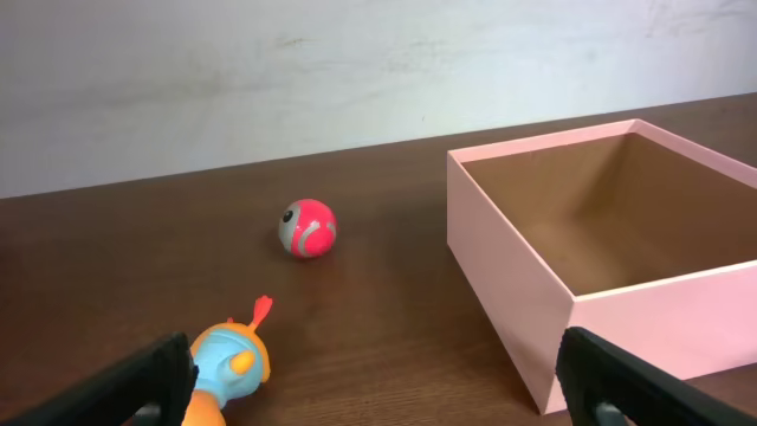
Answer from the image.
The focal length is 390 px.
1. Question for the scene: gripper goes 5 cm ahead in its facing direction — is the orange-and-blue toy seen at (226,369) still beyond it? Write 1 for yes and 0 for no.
1
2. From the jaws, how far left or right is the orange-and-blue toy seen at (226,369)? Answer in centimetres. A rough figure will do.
left 10 cm
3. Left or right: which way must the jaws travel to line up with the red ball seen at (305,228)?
left
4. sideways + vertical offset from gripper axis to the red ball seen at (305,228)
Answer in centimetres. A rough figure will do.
left 7 cm, down 11 cm
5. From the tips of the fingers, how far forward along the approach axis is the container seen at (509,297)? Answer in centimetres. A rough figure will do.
14 cm
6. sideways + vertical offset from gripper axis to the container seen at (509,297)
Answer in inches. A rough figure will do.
right 4 in, down 4 in
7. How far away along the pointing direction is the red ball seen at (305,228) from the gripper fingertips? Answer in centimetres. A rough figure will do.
26 cm
